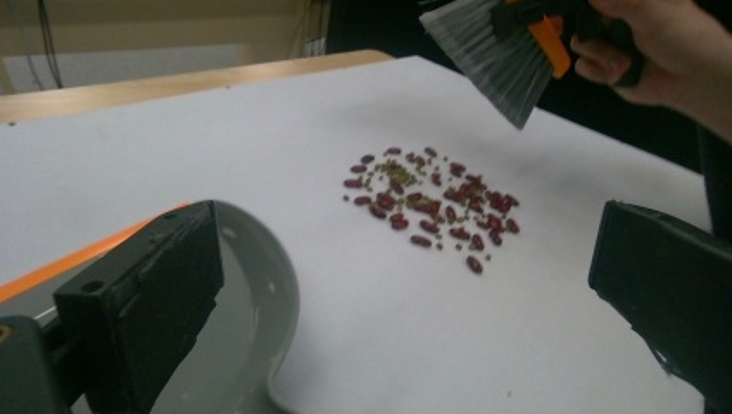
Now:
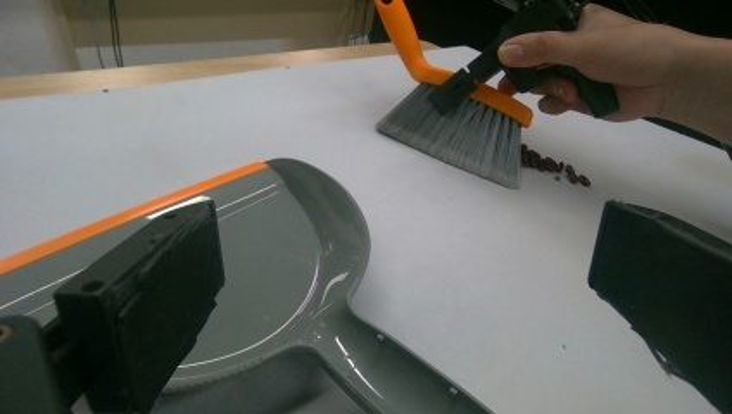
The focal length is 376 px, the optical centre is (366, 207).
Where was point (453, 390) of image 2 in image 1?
out of view
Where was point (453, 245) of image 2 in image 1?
[397, 286]
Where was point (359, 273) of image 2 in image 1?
[284, 346]
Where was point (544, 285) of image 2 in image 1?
[491, 324]
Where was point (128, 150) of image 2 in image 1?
[34, 199]
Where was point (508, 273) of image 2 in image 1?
[454, 314]
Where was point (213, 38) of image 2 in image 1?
[161, 45]
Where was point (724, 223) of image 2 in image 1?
hidden
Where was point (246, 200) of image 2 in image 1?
hidden
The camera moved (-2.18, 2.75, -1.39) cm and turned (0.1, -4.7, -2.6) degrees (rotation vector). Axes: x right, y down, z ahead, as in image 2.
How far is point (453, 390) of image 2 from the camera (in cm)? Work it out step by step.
Same point in image 1: out of view, so can't triangulate
Depth ~ 13.8 cm
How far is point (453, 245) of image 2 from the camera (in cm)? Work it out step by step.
Same point in image 1: (397, 286)
Lens distortion: small
With the camera's turn undone = (397, 286) rotated by (-0.1, 4.7, 2.6) degrees = (425, 290)
Disparity in y = 290 - 245 = 45 px
Pixels from centre = 290 - 207 = 83 px
Depth = (focal length * move down - pixels from centre * move ahead) / disparity = (376 * 2.75 - 83 * (-1.39)) / 45 = (1034 - (-115.37)) / 45 = 1149.37 / 45 = 25.5 cm
